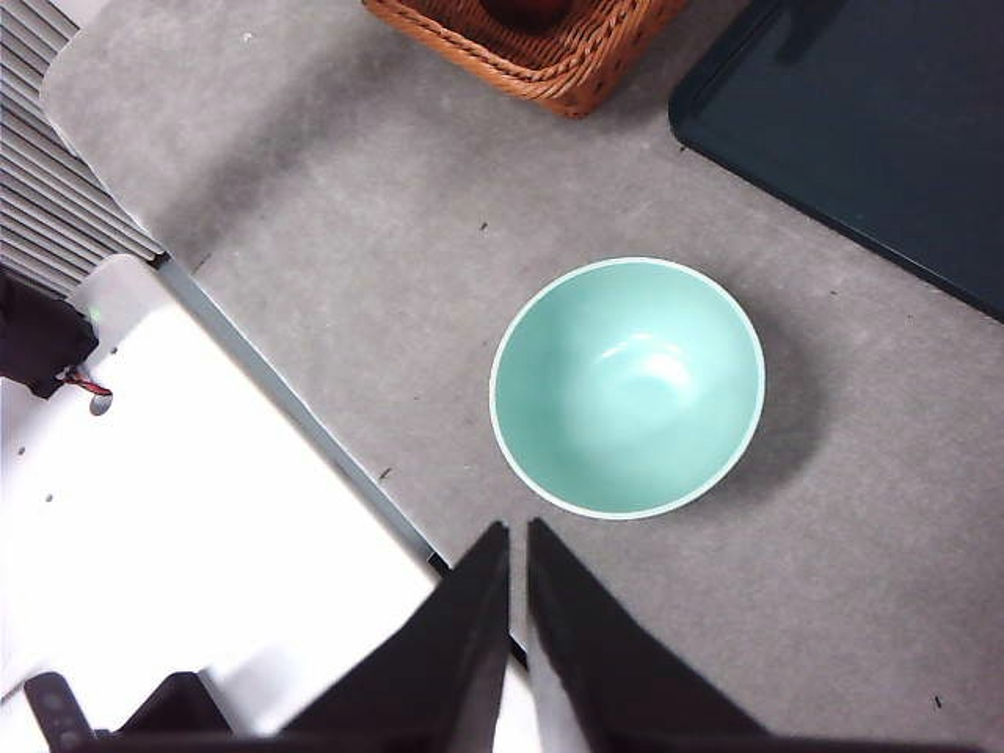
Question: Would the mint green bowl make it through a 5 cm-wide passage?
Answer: No.

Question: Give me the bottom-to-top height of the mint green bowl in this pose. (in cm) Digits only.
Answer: 4.4

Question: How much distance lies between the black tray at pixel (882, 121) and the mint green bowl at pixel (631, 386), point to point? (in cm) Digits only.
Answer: 18.5

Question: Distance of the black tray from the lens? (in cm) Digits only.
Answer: 36.1

